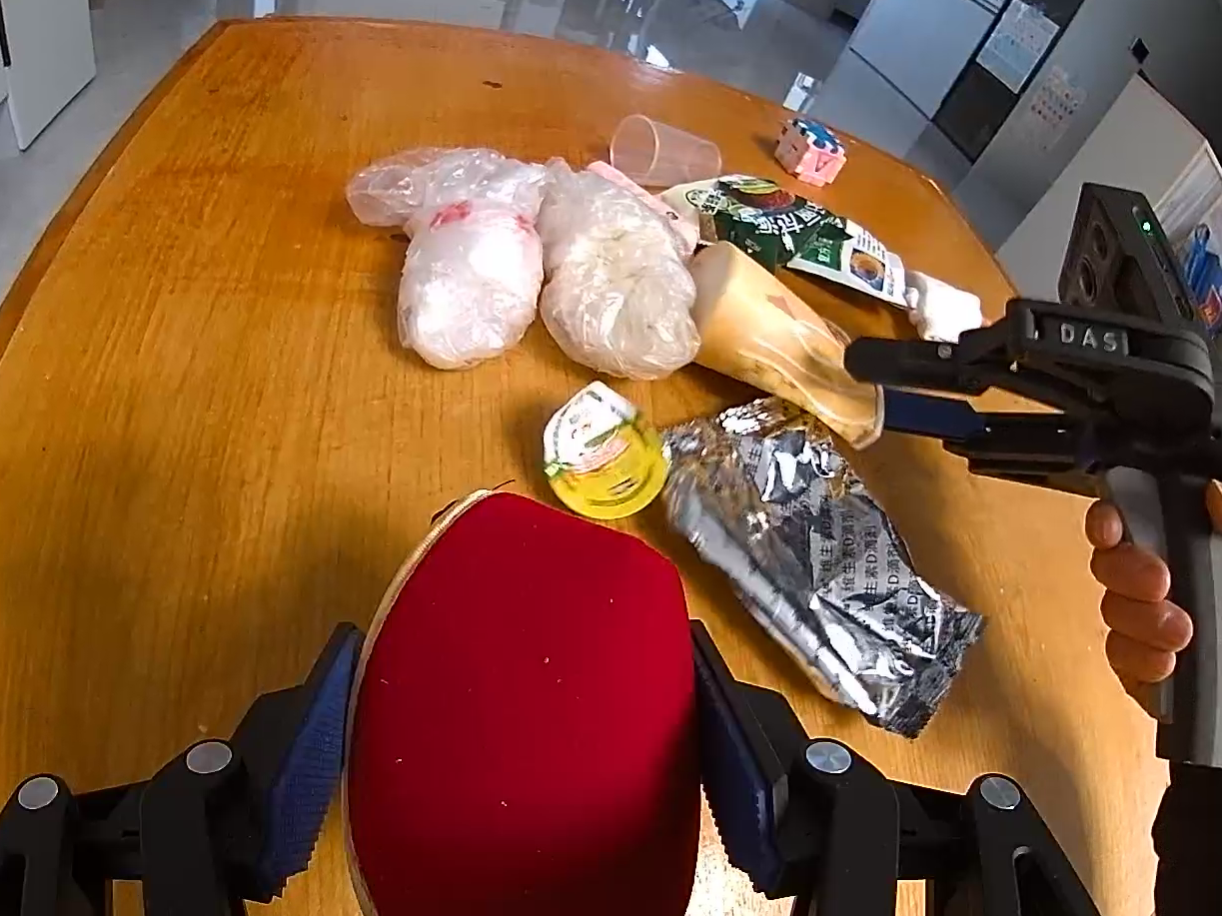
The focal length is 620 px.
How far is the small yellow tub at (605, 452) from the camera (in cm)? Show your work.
True size ≈ 4.2 cm
Edge pixels: (559, 409), (643, 508)
Size in the image = √((643 - 559)² + (508 - 409)²) = 130 px
Distance = focal length × true size / size in the image = 620 × 4.2 / 130 = 20.0 cm
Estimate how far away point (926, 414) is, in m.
0.21
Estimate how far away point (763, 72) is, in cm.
197.9
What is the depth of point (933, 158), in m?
2.19
